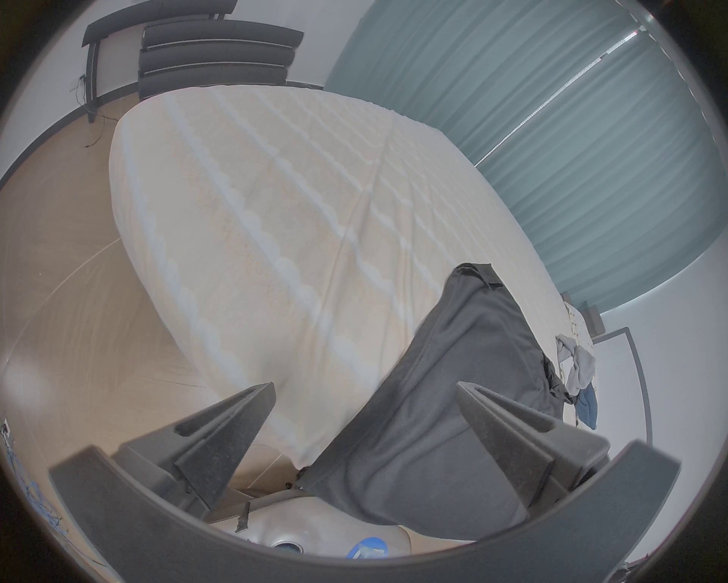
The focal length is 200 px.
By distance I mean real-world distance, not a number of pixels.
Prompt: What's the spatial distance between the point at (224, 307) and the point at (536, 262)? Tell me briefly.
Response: roughly 124.3 cm

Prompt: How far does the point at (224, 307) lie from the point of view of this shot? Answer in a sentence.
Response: It's about 11.7 cm away.

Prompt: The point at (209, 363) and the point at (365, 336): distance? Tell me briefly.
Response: About 12.0 cm apart.

